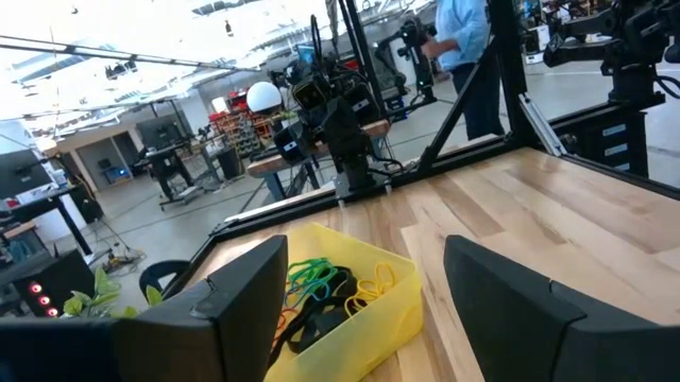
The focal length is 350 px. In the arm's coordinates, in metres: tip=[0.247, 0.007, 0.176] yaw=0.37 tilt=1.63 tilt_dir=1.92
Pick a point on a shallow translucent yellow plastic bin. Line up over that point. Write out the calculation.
Shallow translucent yellow plastic bin: at (341, 359)
Where the gripper would land: below the image
Offset right in the image ≈ -0.065 m
Offset up in the image ≈ 0.144 m
Image right, in the arm's axes = (cos(yaw), sin(yaw)) = (cos(0.37), sin(0.37)) = (0.932, 0.362)
Image up, in the arm's axes = (-sin(yaw), cos(yaw)) = (-0.362, 0.932)
Move = offset right * image right + offset up * image up = -0.065 * (0.932, 0.362) + 0.144 * (-0.362, 0.932) = (-0.113, 0.111) m
New position = tip + move = (0.247, 0.007) + (-0.113, 0.111) = (0.134, 0.118) m
Distance to move = sqrt((-0.113)^2 + 0.111^2) = 0.158 m
Already lined up (within 0.02 m)? 0.158 >= 0.02, so no
